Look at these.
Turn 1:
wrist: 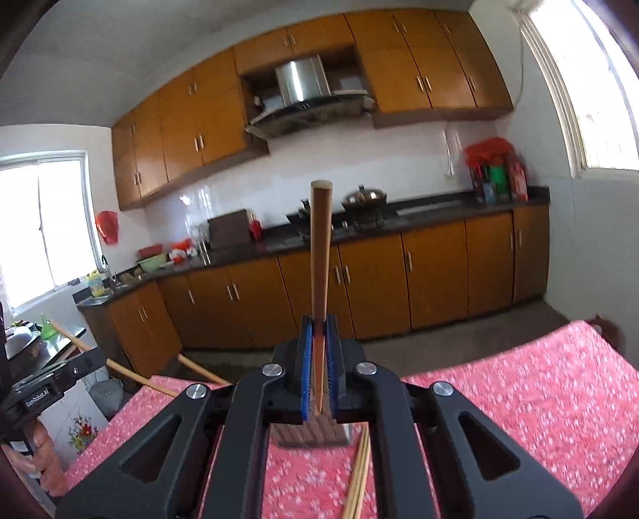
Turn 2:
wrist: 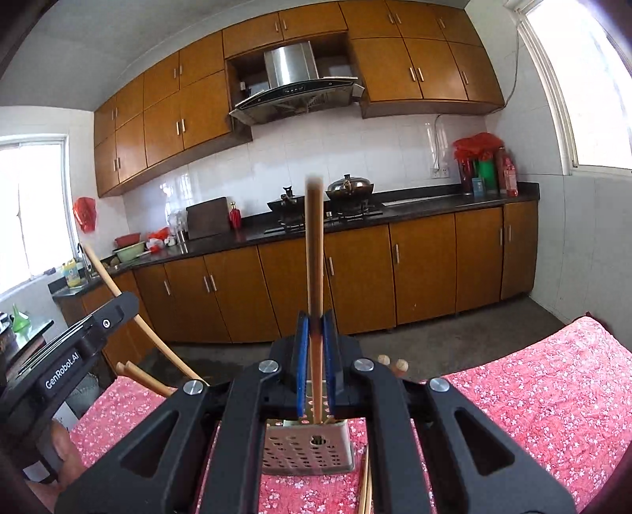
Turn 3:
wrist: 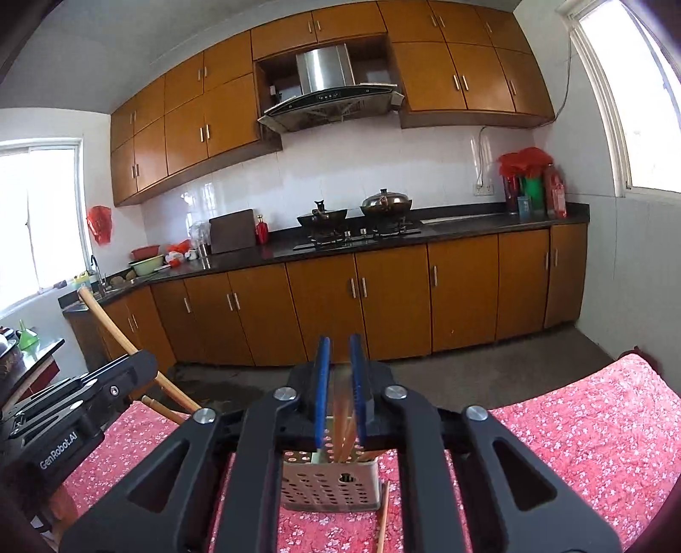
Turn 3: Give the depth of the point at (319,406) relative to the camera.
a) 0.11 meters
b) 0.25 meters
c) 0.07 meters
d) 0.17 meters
c)
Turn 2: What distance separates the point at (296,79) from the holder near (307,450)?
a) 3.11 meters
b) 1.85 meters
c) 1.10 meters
b)
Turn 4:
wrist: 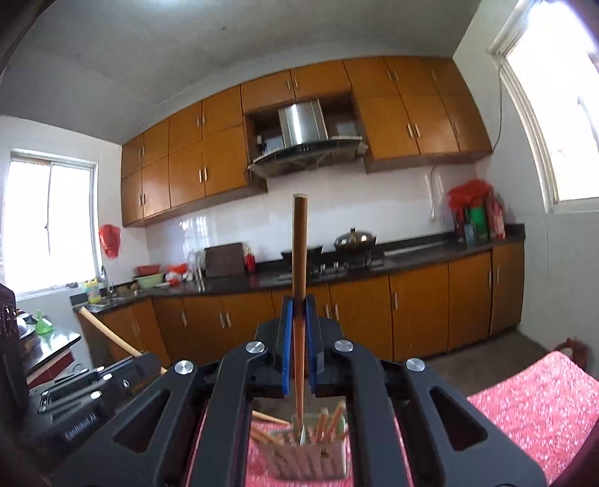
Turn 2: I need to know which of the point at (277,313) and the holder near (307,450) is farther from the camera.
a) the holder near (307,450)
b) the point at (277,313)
b)
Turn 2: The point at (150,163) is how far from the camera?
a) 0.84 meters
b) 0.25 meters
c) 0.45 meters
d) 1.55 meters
d)
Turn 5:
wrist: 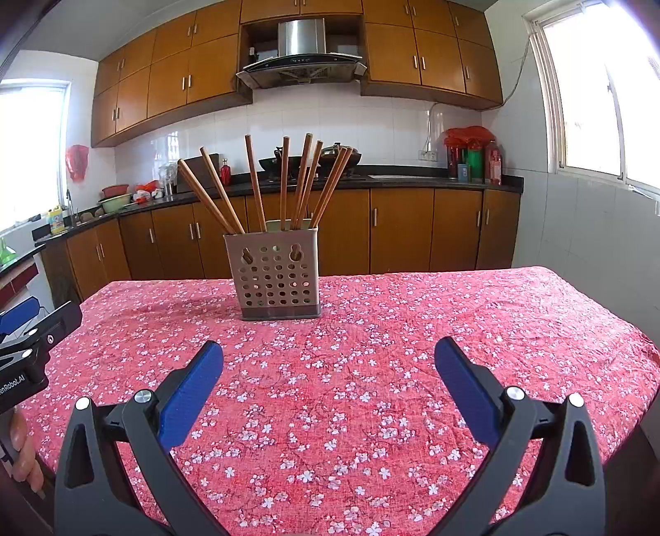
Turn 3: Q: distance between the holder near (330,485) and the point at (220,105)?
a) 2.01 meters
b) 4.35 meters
a)
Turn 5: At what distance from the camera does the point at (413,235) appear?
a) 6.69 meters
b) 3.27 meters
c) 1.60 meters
c)
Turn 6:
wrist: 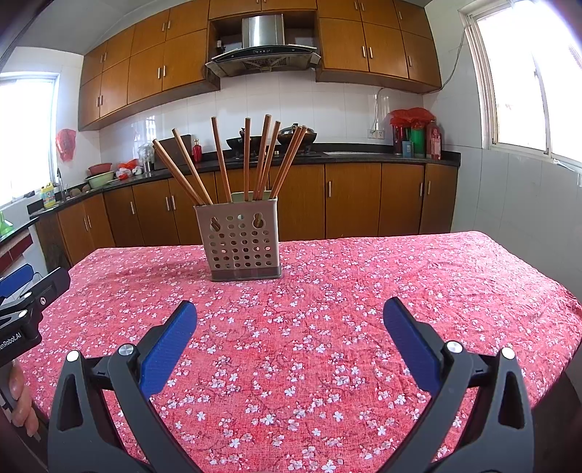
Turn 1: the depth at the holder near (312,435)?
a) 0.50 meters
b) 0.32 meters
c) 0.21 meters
b)
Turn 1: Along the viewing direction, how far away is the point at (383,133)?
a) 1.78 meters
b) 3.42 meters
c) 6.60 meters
a)
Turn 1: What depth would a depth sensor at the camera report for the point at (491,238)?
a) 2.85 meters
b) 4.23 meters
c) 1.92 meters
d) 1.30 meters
d)
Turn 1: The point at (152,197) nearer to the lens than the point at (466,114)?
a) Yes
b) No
b)
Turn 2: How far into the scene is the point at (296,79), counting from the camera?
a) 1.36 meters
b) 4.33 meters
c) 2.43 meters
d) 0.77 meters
a)
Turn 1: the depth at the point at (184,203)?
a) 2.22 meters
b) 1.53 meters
a)
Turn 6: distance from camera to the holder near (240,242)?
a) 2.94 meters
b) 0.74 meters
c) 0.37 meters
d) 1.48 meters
c)
